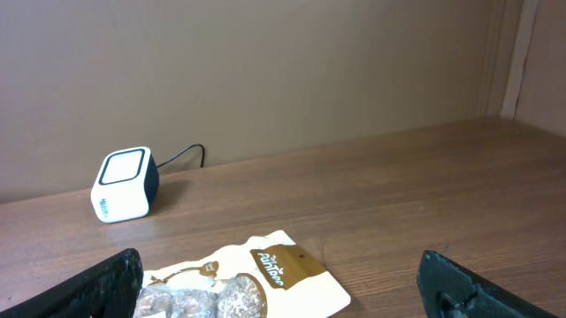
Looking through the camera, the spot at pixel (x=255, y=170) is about 22.9 in away.
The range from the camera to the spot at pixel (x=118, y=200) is 18.6 in.
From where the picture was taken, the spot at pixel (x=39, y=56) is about 20.8 in away.
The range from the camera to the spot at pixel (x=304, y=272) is 11.9 in.
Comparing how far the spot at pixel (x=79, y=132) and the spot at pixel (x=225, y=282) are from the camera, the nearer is the spot at pixel (x=225, y=282).
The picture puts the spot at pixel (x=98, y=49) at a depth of 20.9 in.
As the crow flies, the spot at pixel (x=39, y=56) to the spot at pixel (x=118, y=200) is 12.6 in.
